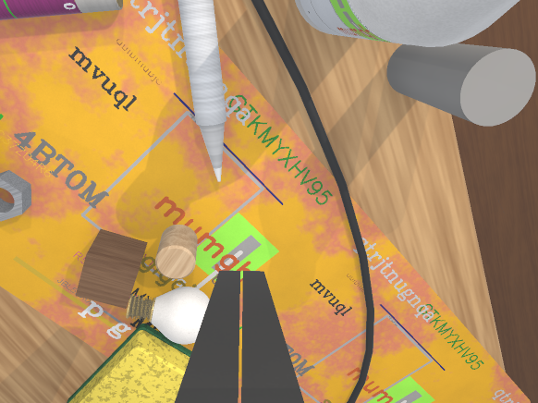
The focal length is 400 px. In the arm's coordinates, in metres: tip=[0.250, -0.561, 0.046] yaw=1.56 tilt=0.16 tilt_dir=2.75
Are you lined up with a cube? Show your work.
Cube: at (111, 268)
Spot straight below the gripper: (229, 145)
Gap right in the image ~ -0.073 m
Gap up in the image ~ -0.068 m
Image right, in the arm's axes = (cos(yaw), sin(yaw)) = (cos(1.56), sin(1.56)) = (0.011, 1.000)
Image up, in the arm's axes = (-sin(yaw), cos(yaw)) = (-1.000, 0.011)
Move = gap right * image right + gap up * image up = -0.073 * (0.011, 1.000) + (-0.068) * (-1.000, 0.011) = (0.067, -0.074) m
Target = tip + move = (0.250, -0.561) + (0.067, -0.074) = (0.317, -0.635) m
Length of the move = sqrt(0.067**2 + (-0.074)**2) = 0.100 m
Lined up (within 0.02 m)? 0.100 >= 0.02, so no
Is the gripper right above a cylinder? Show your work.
Cylinder: at (177, 251)
Spot straight below the gripper: (229, 145)
Gap right in the image ~ -0.033 m
Gap up in the image ~ -0.058 m
Image right, in the arm's axes = (cos(yaw), sin(yaw)) = (cos(1.56), sin(1.56)) = (0.011, 1.000)
Image up, in the arm's axes = (-sin(yaw), cos(yaw)) = (-1.000, 0.011)
Move = gap right * image right + gap up * image up = -0.033 * (0.011, 1.000) + (-0.058) * (-1.000, 0.011) = (0.058, -0.034) m
Target = tip + move = (0.250, -0.561) + (0.058, -0.034) = (0.308, -0.595) m
Length of the move = sqrt(0.058**2 + (-0.034)**2) = 0.067 m
Lined up (within 0.02 m)? 0.067 >= 0.02, so no
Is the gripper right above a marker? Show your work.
Marker: at (203, 65)
Spot straight below the gripper: (229, 145)
Gap right in the image ~ -0.015 m
Gap up in the image ~ 0.050 m
Image right, in the arm's axes = (cos(yaw), sin(yaw)) = (cos(1.56), sin(1.56)) = (0.011, 1.000)
Image up, in the arm's axes = (-sin(yaw), cos(yaw)) = (-1.000, 0.011)
Move = gap right * image right + gap up * image up = -0.015 * (0.011, 1.000) + 0.050 * (-1.000, 0.011) = (-0.050, -0.014) m
Target = tip + move = (0.250, -0.561) + (-0.050, -0.014) = (0.200, -0.575) m
Length of the move = sqrt((-0.050)**2 + (-0.014)**2) = 0.052 m
Lined up (within 0.02 m)? 0.052 >= 0.02, so no
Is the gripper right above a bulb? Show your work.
Bulb: at (173, 312)
Spot straight below the gripper: (229, 145)
Gap right in the image ~ -0.038 m
Gap up in the image ~ -0.103 m
Image right, in the arm's axes = (cos(yaw), sin(yaw)) = (cos(1.56), sin(1.56)) = (0.011, 1.000)
Image up, in the arm's axes = (-sin(yaw), cos(yaw)) = (-1.000, 0.011)
Move = gap right * image right + gap up * image up = -0.038 * (0.011, 1.000) + (-0.103) * (-1.000, 0.011) = (0.103, -0.039) m
Target = tip + move = (0.250, -0.561) + (0.103, -0.039) = (0.353, -0.600) m
Length of the move = sqrt(0.103**2 + (-0.039)**2) = 0.110 m
Lined up (within 0.02 m)? 0.110 >= 0.02, so no
